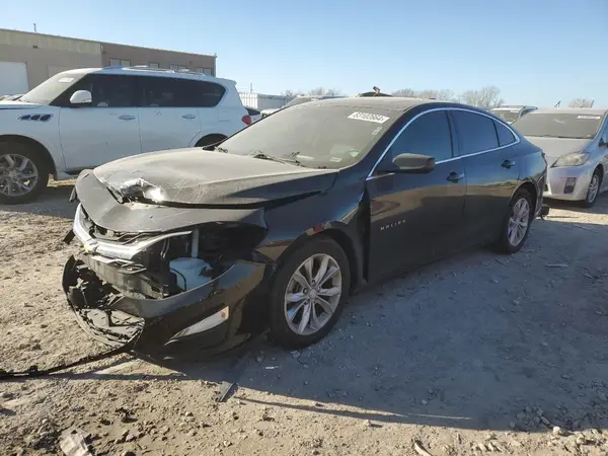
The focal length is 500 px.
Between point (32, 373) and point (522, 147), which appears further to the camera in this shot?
point (522, 147)

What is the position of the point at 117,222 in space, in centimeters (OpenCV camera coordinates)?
(-113, -3, 300)

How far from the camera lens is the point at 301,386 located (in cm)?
300

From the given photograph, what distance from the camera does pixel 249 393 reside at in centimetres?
292

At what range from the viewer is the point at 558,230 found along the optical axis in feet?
23.0

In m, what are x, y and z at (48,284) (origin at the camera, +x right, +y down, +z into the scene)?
(-2.23, 0.49, 4.32)

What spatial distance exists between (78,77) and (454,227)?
6.22 meters

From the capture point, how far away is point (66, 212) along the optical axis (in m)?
6.95

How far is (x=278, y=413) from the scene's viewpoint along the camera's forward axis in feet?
9.02

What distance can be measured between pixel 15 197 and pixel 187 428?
6.08 m

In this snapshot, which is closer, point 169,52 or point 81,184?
point 81,184

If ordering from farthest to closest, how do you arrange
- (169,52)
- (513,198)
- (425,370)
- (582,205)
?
1. (169,52)
2. (582,205)
3. (513,198)
4. (425,370)

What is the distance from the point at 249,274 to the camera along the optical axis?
289 centimetres

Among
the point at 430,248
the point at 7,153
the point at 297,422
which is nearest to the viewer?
the point at 297,422

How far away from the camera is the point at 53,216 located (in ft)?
21.9

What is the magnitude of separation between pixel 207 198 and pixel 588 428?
2.51 metres

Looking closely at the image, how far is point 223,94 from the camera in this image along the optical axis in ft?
29.2

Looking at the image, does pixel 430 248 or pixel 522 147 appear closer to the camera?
pixel 430 248

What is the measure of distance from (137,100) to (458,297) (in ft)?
19.9

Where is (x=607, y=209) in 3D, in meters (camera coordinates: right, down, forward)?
(5.36, -0.33, 8.77)

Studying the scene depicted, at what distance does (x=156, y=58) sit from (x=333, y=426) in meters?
47.4

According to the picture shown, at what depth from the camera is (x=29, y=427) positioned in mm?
2525

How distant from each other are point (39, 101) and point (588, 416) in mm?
7911
